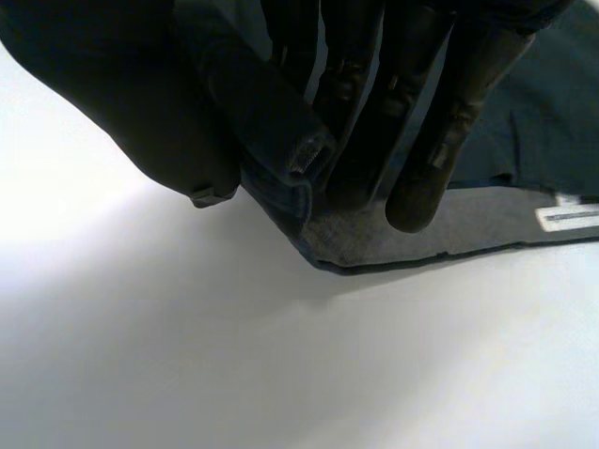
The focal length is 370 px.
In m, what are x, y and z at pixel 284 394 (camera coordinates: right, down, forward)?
(-0.007, 0.083, 0.180)

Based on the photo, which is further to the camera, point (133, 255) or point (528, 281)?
point (528, 281)

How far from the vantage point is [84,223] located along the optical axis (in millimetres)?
195

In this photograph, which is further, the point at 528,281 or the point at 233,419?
the point at 528,281

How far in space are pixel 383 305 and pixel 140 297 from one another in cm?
12.7

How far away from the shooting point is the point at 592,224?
0.252 meters

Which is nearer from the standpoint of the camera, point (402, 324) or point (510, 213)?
point (402, 324)

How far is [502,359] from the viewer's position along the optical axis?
0.205 meters

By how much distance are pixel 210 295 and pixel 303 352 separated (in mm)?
56

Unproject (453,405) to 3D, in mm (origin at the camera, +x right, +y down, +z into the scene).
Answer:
(78, 92, 188)

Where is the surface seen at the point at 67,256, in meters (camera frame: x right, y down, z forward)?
(-0.119, 0.017, 0.187)

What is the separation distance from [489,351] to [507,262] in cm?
6.0

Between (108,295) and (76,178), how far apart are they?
0.070m

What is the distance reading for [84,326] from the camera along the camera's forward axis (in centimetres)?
17.6

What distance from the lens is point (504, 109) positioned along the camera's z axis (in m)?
0.273

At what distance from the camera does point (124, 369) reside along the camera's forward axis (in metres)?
0.173

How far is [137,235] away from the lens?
0.648 ft

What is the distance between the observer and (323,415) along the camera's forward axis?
0.180 meters

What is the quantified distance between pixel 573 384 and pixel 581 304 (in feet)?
0.175

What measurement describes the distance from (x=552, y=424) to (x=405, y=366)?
0.089 metres

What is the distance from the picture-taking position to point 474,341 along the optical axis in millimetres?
205
